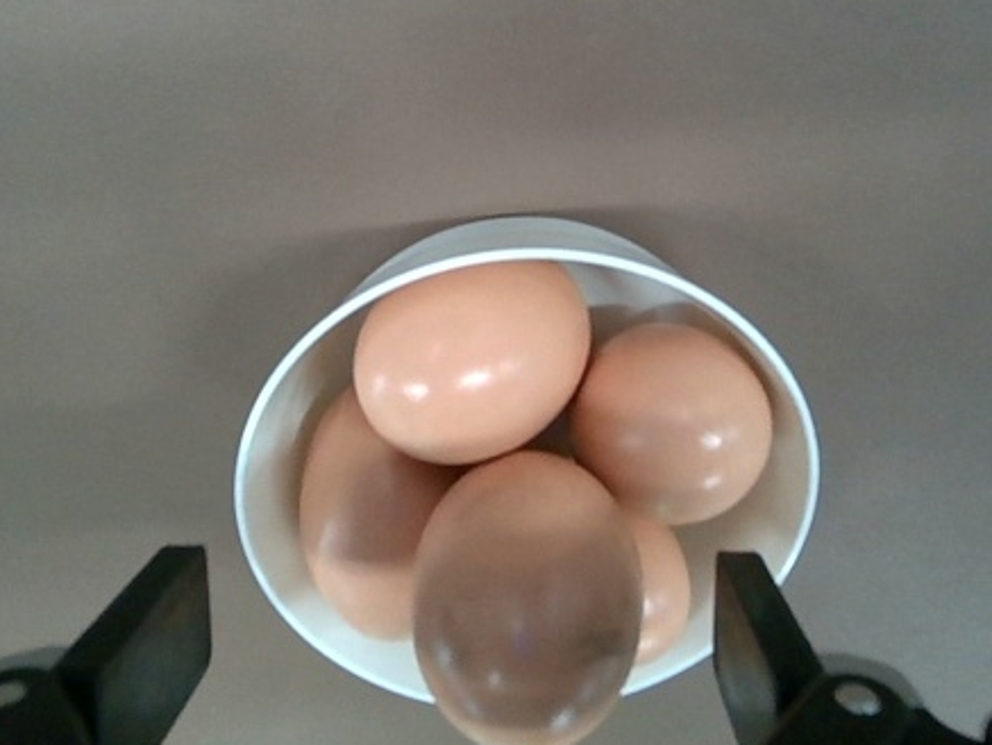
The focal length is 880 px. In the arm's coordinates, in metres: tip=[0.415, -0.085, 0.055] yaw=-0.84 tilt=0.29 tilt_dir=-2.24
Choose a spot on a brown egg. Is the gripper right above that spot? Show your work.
Brown egg: pixel (670, 412)
Spot straight below the gripper: (470, 571)
Error right in the picture ~ 0.041 m
Error up in the picture ~ 0.020 m
Picture right, in the arm's axes = (cos(yaw), sin(yaw)) = (cos(-0.84), sin(-0.84)) = (0.667, -0.745)
Picture up, in the arm's axes = (-sin(yaw), cos(yaw)) = (0.745, 0.667)
Move = error right * picture right + error up * picture up = 0.041 * (0.667, -0.745) + 0.020 * (0.745, 0.667) = (0.042, -0.017) m
Target = tip + move = (0.415, -0.085) + (0.042, -0.017) = (0.457, -0.102) m
Distance to move = sqrt(0.042**2 + (-0.017)**2) = 0.045 m
Lined up (within 0.02 m)? 0.045 >= 0.02, so no
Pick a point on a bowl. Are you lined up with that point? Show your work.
Bowl: pixel (777, 521)
Spot straight below the gripper: (470, 571)
Error right in the picture ~ 0.067 m
Error up in the picture ~ -0.010 m (as if seen from straight overhead; perspective puts the point's pixel above the landing spot)
Picture right, in the arm's axes = (cos(yaw), sin(yaw)) = (cos(-0.84), sin(-0.84)) = (0.667, -0.745)
Picture up, in the arm's axes = (-sin(yaw), cos(yaw)) = (0.745, 0.667)
Move = error right * picture right + error up * picture up = 0.067 * (0.667, -0.745) + (-0.010) * (0.745, 0.667) = (0.037, -0.057) m
Target = tip + move = (0.415, -0.085) + (0.037, -0.057) = (0.452, -0.142) m
Distance to move = sqrt(0.037**2 + (-0.057)**2) = 0.068 m
Lined up (within 0.02 m)? 0.068 >= 0.02, so no
